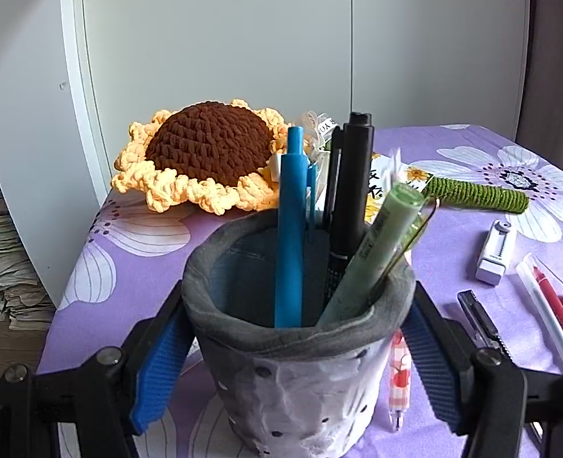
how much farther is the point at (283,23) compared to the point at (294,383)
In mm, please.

Close to 484 millimeters.

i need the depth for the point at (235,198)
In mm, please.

Estimated at 289 millimeters.

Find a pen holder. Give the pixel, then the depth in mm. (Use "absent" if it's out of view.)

(296,355), 82 millimeters

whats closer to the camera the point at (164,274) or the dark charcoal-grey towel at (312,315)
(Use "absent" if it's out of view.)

absent

